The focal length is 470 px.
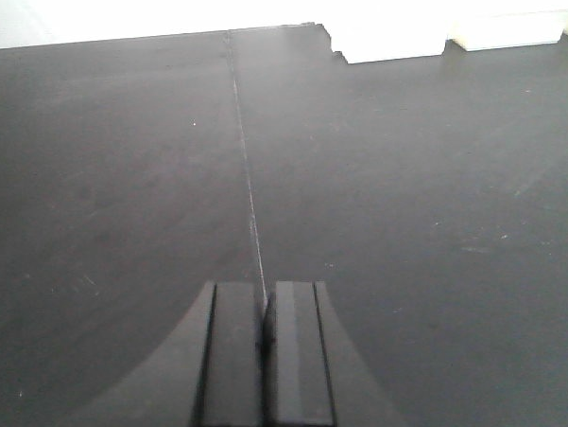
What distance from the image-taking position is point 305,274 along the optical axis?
31.1 cm

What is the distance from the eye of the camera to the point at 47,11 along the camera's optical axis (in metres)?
0.699

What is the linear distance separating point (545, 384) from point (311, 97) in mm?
380

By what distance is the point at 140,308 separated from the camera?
0.957 ft

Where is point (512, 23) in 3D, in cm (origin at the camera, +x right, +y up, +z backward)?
(28.9, 24.1, -59.5)

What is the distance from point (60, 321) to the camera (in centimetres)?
28.3

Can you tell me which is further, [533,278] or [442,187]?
[442,187]

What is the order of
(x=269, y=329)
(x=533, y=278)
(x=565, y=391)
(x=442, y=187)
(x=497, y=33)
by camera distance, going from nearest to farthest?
(x=269, y=329) → (x=565, y=391) → (x=533, y=278) → (x=442, y=187) → (x=497, y=33)

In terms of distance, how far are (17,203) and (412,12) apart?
1.529ft

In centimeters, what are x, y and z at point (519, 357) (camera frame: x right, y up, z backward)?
(12.6, -7.7, -25.9)

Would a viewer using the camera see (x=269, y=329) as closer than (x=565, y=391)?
Yes

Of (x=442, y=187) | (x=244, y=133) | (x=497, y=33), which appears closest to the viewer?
(x=442, y=187)

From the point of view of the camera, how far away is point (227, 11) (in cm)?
74.9

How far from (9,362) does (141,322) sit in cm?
7.3

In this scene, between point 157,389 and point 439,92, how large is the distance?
20.58 inches

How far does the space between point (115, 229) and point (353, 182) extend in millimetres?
197

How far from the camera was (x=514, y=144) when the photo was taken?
0.438 m

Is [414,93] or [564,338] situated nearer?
[564,338]

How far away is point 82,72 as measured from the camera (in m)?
0.629

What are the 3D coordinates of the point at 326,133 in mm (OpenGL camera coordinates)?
(43, 81, -468)

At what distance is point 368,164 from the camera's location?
41.8cm

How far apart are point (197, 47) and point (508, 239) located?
21.68 inches

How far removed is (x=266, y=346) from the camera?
0.310ft
